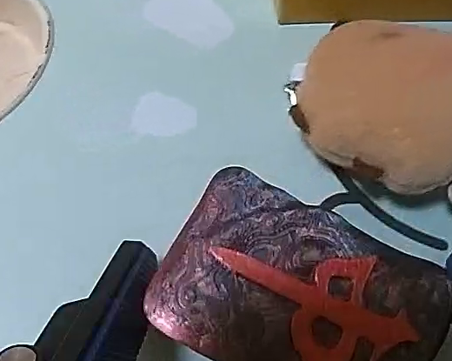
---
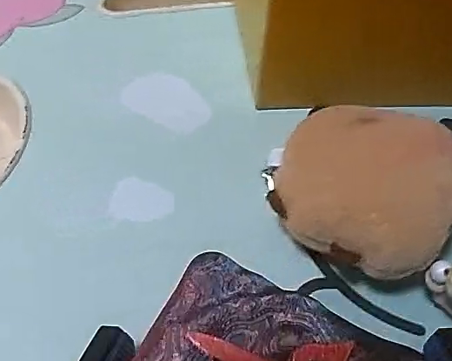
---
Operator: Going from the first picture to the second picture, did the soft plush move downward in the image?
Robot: yes
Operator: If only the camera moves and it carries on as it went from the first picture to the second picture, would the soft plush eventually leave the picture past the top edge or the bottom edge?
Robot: the bottom edge
